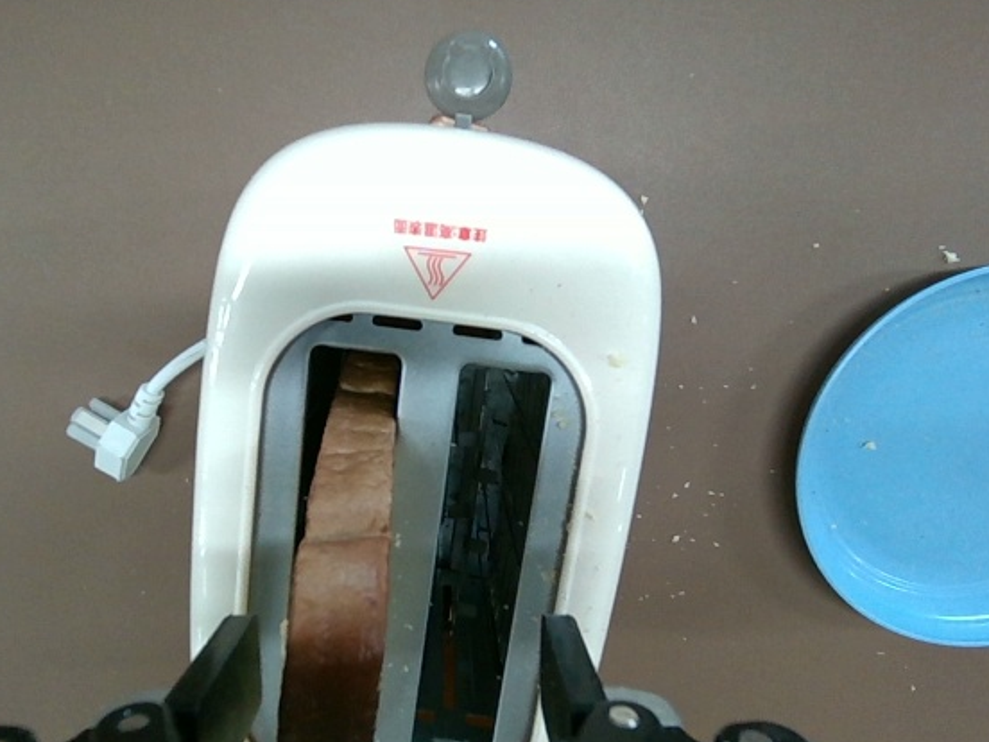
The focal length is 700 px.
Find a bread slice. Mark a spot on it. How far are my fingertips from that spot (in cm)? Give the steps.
Where the fingertips would meet: pixel (399, 644), depth ≈ 16.4 cm
Bread slice: pixel (339, 574), depth ≈ 13.8 cm
Ahead = object depth − fingertip depth = 13.8 − 16.4 = -2.6 cm
Right of the fingertips ≈ -1.0 cm
Down from the fingertips ≈ -2.4 cm
Straight-line distance = √(ahead² + right² + down²) = √((-2.6)² + (-1.0)² + (-2.4)²) = 3.7 cm
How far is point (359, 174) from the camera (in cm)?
17.6
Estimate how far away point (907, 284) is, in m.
0.342
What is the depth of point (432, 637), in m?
0.217
